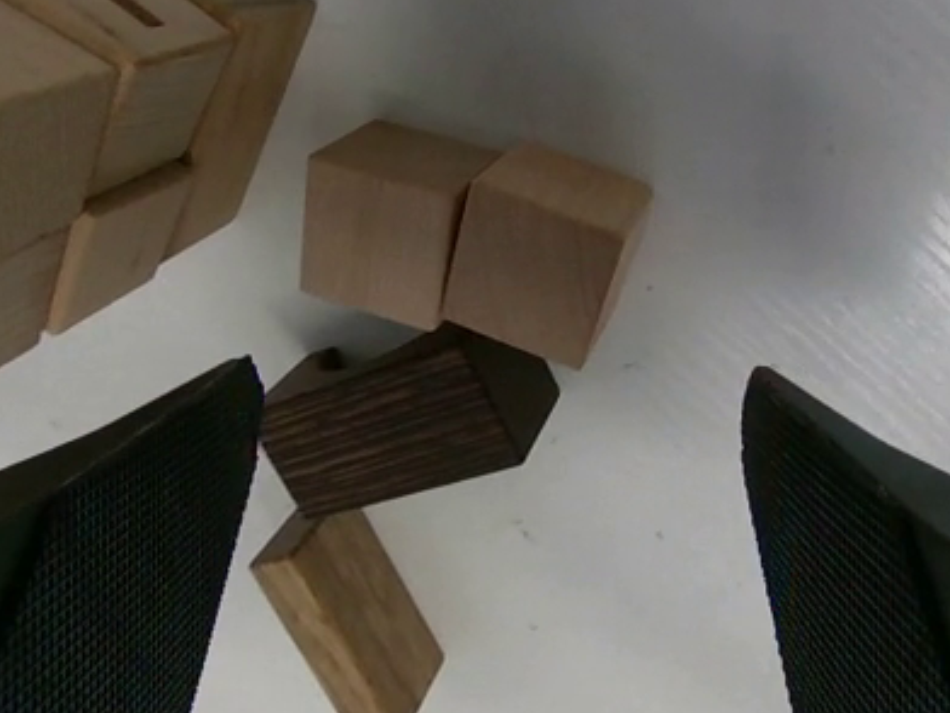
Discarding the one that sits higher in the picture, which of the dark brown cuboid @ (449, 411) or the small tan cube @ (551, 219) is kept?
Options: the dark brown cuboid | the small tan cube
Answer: the dark brown cuboid
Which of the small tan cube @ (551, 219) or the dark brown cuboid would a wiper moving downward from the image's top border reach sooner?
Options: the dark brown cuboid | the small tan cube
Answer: the small tan cube
